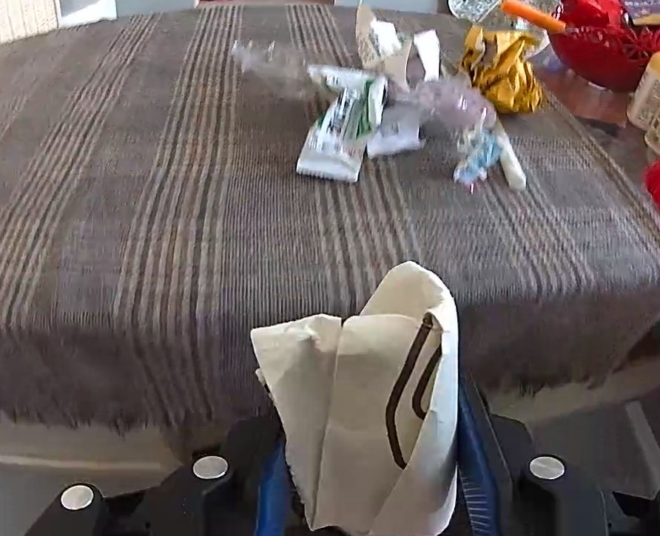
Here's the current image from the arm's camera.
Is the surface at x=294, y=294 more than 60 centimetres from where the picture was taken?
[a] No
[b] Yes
[a]
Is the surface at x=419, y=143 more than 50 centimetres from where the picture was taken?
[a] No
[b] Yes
[a]
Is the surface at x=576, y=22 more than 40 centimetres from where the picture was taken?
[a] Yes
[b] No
[a]
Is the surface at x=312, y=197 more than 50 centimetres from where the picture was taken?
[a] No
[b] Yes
[a]
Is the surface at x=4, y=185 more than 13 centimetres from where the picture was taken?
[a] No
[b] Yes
[b]
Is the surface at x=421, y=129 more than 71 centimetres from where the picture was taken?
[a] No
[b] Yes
[a]
